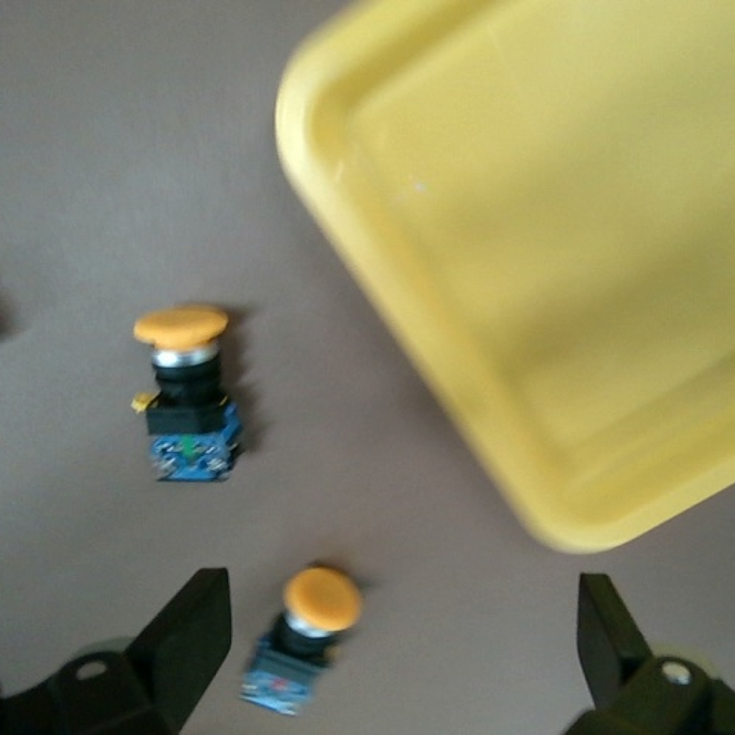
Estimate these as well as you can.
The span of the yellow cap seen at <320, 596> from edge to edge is 4.1 centimeters.
